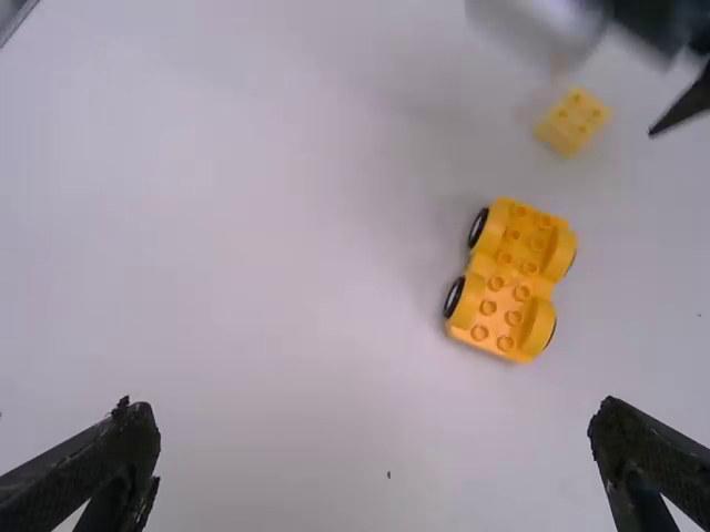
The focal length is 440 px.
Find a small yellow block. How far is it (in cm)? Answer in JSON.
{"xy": [574, 122], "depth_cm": 28.5}
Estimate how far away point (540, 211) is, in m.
0.29
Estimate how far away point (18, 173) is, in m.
0.29
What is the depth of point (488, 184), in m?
0.29
